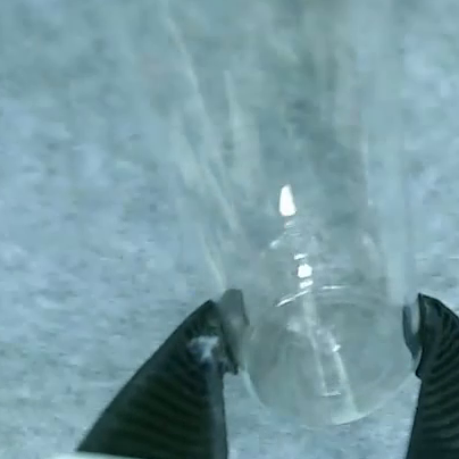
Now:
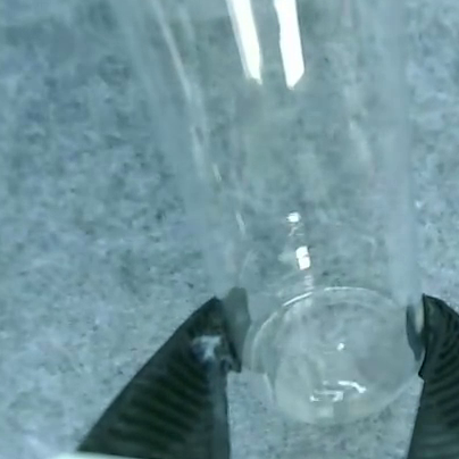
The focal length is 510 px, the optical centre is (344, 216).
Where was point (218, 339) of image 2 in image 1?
on the gripper
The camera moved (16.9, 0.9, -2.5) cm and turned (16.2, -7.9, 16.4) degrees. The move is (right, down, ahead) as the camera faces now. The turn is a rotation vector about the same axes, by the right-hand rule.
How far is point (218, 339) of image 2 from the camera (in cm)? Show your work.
In image 1: it moves with the camera, so can't triangulate
Estimated depth ~ 10.6 cm
